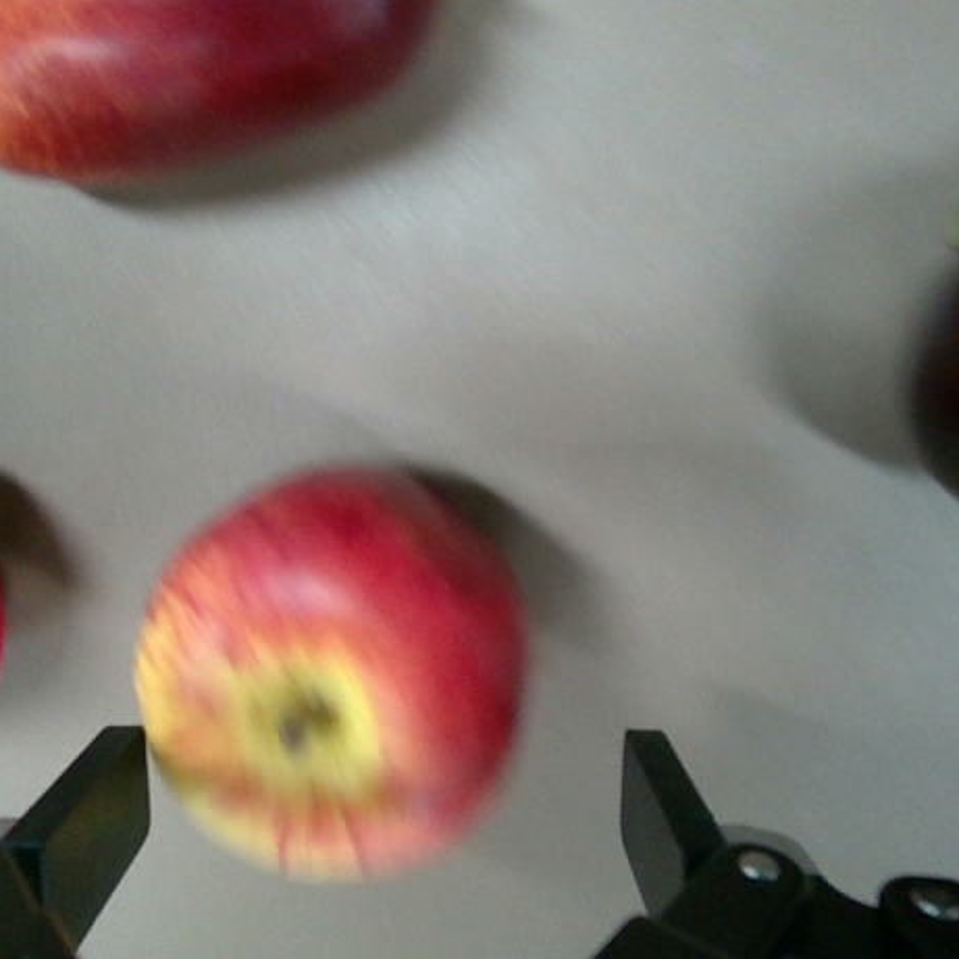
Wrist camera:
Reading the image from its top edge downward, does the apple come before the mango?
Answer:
no
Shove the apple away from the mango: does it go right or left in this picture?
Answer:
right
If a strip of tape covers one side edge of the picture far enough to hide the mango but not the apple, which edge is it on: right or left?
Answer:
left
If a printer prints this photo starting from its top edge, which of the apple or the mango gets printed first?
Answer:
the mango
